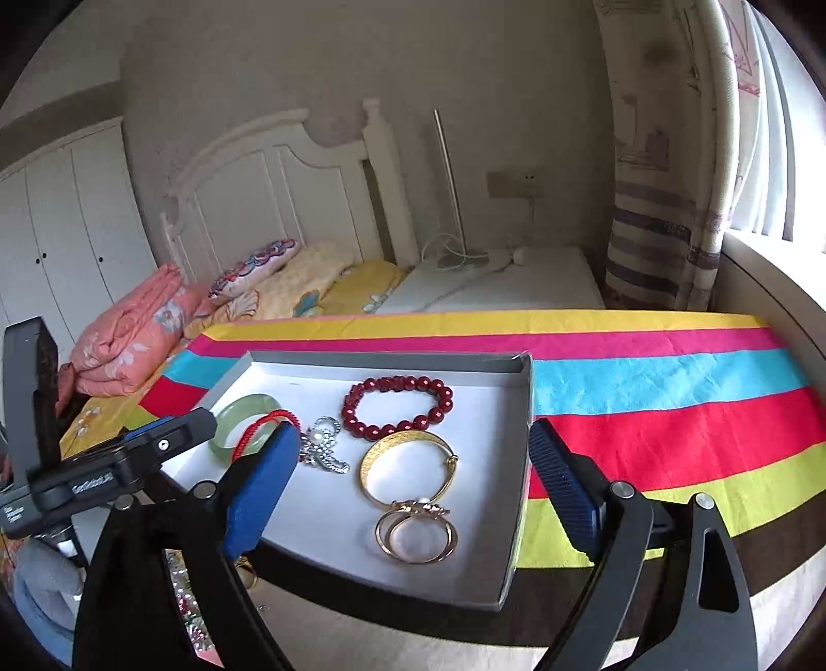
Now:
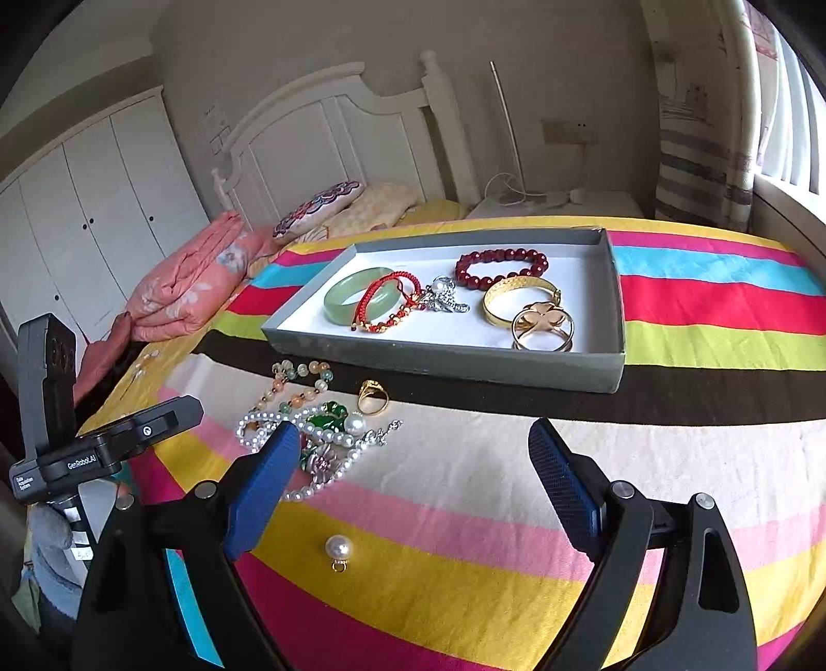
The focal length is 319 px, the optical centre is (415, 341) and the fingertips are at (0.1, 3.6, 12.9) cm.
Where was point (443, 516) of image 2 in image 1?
out of view
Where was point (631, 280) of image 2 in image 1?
[559, 423]
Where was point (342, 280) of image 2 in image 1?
[230, 404]
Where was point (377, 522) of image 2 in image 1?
out of view
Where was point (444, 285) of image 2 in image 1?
[324, 433]
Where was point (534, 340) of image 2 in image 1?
[408, 536]
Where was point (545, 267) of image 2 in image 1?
[448, 408]
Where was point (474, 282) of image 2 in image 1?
[359, 430]
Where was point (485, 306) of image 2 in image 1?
[361, 476]
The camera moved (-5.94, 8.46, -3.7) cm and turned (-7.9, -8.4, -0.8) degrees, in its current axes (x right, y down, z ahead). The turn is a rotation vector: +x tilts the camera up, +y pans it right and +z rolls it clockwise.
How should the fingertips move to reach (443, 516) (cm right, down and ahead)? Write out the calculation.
Match in image 1: out of view, so can't triangulate
Estimated depth ≈ 13.6 cm
Right of the camera ≈ 1.3 cm
Down from the camera ≈ 8.4 cm
Offset = (right, down, depth) − fingertips = (1.3, 8.4, 13.6) − (0.1, 3.6, 12.9) = (1.2, 4.8, 0.7) cm
Between the fingers? no
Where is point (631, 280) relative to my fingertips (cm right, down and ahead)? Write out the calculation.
Match in image 1: (559, 423)
Lens distortion: too large to triangulate
Estimated depth ≈ 22.6 cm
Right of the camera ≈ 18.7 cm
Down from the camera ≈ -5.3 cm
Offset = (right, down, depth) − fingertips = (18.7, -5.3, 22.6) − (0.1, 3.6, 12.9) = (18.6, -8.9, 9.7) cm
Between the fingers? no
